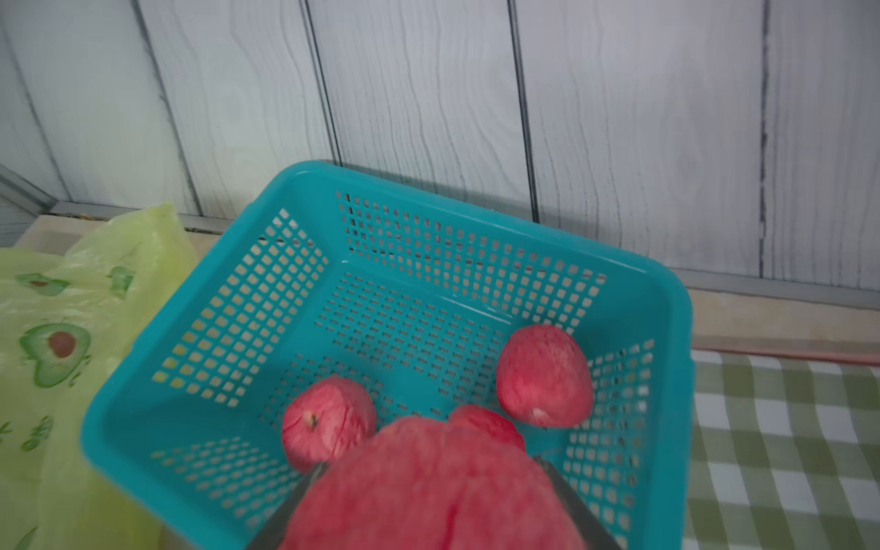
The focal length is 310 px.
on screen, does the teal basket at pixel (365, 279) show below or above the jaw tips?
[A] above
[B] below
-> A
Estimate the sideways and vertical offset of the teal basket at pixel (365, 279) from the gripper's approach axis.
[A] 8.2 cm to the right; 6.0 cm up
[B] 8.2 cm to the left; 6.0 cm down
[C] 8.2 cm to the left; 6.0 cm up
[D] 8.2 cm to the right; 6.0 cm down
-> B
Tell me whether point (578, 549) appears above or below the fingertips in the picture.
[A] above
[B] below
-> B
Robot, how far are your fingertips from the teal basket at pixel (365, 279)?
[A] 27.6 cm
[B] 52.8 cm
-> A
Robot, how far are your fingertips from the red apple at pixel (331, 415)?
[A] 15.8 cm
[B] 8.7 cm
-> A
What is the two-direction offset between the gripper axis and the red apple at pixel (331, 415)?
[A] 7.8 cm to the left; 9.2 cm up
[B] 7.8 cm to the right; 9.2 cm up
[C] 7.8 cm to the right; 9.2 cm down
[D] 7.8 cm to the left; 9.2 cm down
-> D
